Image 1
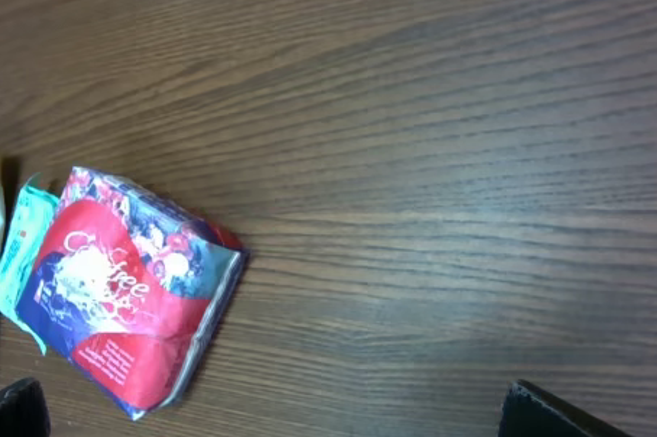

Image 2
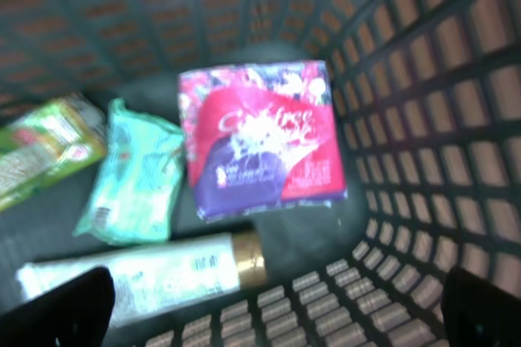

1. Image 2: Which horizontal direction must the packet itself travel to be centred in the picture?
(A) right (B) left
(A) right
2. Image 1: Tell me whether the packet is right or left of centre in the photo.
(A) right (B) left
(B) left
